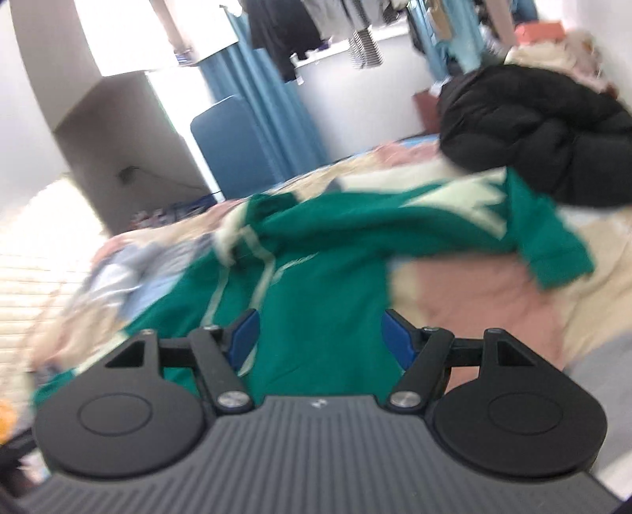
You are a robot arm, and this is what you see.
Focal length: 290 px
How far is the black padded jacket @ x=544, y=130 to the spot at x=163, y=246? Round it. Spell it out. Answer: Forty-six inches.
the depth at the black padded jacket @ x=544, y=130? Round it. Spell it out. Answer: Fourteen inches.
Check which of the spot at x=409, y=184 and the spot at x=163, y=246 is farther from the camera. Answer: The spot at x=163, y=246.
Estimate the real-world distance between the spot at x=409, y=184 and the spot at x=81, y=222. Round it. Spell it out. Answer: Fifty-nine inches.
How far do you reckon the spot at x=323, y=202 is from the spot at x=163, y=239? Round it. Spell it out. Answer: Thirty-one inches.
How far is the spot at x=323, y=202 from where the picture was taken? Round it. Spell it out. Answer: Nineteen inches.
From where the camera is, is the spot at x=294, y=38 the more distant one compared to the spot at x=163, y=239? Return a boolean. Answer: True
